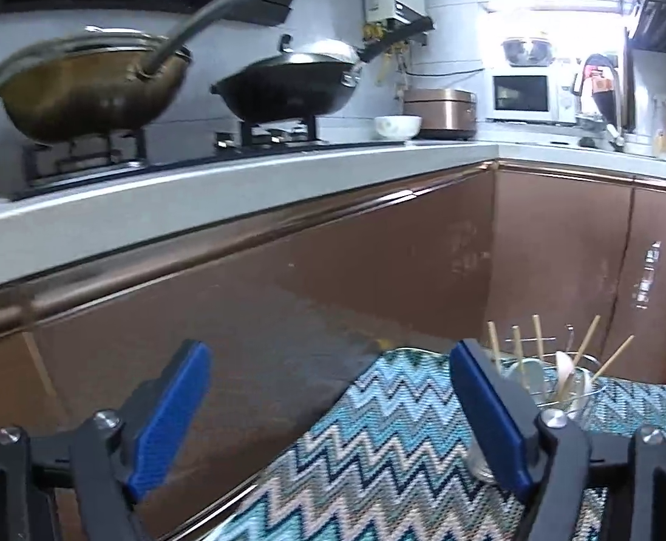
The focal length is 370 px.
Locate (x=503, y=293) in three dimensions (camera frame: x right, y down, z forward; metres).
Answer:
(0.587, 0.087, 1.194)

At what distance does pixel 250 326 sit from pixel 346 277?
16.9 cm

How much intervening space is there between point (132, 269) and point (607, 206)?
3.797ft

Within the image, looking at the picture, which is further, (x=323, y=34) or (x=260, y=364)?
(x=323, y=34)

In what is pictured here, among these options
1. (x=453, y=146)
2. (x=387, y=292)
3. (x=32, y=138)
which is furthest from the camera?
(x=453, y=146)

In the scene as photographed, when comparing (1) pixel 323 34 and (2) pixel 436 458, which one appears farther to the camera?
(1) pixel 323 34

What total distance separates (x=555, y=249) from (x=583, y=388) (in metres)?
0.86

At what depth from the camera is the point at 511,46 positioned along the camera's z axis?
4.433 feet

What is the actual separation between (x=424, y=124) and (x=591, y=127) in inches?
29.84

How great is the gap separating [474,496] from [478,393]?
0.36m

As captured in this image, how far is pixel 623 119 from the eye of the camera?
1102 mm

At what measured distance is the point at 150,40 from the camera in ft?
1.22

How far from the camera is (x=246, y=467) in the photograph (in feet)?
1.40

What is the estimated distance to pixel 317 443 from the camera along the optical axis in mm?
458

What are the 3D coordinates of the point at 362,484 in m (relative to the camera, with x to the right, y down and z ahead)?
(0.035, 0.256, 0.393)

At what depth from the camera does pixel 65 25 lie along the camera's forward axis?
526mm

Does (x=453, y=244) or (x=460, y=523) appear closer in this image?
(x=460, y=523)

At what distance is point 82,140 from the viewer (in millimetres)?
455

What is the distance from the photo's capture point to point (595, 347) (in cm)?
99.1

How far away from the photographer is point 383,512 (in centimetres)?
35.1

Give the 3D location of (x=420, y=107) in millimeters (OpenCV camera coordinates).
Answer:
(379, -694, 1466)

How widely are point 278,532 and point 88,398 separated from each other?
23.7 cm

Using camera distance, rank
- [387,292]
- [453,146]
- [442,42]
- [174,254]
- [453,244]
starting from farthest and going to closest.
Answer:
[442,42] → [453,244] → [453,146] → [387,292] → [174,254]
